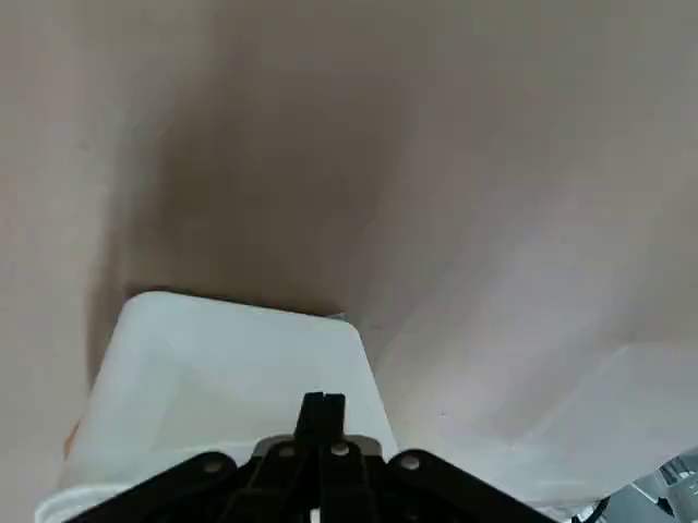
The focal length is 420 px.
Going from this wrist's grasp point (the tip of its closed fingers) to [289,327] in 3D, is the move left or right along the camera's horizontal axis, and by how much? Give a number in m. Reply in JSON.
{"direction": "left", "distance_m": 0.024}

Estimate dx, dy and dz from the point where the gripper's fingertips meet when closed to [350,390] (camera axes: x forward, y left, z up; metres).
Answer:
(0.048, -0.009, -0.007)

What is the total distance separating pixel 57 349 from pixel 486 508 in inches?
9.47

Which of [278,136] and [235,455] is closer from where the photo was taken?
[235,455]

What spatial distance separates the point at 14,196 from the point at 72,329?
8.3 cm

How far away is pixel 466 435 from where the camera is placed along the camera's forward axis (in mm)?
399

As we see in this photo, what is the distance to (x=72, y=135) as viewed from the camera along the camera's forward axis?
16.0cm

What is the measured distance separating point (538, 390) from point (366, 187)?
0.269 metres

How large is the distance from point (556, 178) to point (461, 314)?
0.338 feet

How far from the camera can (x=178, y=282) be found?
0.710 feet

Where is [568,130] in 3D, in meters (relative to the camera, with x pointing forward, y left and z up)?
(0.197, -0.103, 0.063)

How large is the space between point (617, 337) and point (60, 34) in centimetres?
38.4

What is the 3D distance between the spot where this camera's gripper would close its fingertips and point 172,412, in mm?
60

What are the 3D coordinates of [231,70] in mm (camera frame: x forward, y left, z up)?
(155, 44, 71)

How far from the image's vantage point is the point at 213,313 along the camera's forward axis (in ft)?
0.698

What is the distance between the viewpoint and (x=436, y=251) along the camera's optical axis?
234mm

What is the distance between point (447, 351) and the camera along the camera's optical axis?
0.301 m

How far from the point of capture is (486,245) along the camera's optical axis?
238 mm

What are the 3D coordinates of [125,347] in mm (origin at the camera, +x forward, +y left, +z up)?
(179, 96, -36)

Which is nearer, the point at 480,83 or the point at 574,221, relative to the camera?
the point at 480,83

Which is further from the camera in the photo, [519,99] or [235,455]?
[519,99]

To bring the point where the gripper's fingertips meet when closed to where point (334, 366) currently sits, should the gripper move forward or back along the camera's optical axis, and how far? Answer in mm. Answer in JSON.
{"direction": "forward", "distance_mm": 57}

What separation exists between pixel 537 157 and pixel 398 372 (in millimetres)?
175

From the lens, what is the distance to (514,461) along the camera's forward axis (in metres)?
0.466

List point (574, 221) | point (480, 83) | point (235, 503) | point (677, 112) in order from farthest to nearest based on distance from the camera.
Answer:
point (574, 221), point (677, 112), point (480, 83), point (235, 503)

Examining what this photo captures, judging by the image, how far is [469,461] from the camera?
0.444 metres

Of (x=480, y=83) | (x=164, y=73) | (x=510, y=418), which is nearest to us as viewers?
(x=164, y=73)
